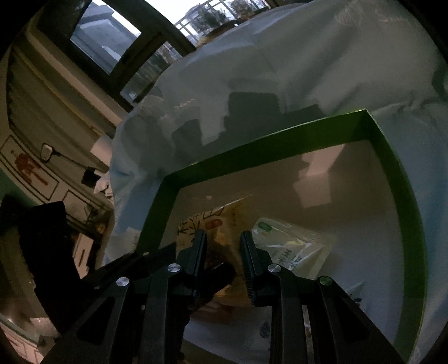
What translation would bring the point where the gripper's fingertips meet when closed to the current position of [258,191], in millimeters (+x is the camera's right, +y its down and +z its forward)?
(39, -37, 60)

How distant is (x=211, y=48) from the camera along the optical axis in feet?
0.869

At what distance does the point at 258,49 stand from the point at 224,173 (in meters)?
0.223

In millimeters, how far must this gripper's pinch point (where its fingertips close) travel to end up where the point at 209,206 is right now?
94

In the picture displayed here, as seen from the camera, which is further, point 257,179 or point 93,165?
point 93,165

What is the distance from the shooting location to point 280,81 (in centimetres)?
23.5

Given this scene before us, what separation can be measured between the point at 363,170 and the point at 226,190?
0.521 feet

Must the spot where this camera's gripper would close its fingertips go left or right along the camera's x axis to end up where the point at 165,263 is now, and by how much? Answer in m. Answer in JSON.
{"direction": "left", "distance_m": 0.053}

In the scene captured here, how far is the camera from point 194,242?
101 millimetres

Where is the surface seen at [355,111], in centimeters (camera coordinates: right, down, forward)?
(11.3, -6.9, 10.3)

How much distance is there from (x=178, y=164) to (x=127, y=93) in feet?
3.493

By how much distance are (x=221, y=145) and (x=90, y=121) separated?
3.856ft

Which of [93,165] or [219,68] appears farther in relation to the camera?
[93,165]

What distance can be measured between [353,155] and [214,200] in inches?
6.71

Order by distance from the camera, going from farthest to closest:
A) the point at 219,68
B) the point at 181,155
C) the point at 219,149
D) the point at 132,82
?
the point at 132,82 > the point at 181,155 > the point at 219,149 > the point at 219,68

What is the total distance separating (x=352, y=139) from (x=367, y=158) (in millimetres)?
22

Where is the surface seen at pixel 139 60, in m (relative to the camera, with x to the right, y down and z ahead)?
(-0.508, -0.817, 0.748)

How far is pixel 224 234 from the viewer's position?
116mm

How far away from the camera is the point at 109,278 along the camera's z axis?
0.111 metres

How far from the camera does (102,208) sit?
2048 millimetres

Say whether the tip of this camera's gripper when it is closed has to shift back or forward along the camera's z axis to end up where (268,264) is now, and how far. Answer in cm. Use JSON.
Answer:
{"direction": "back", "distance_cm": 4.5}

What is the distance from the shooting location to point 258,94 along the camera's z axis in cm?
26.6

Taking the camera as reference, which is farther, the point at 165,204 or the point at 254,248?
the point at 165,204

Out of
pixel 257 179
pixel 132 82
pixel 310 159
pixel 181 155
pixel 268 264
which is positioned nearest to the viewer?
pixel 268 264

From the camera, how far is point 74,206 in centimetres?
172.7

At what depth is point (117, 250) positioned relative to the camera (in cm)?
22.7

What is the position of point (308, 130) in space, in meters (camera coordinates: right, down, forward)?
(0.078, -0.056, 0.136)
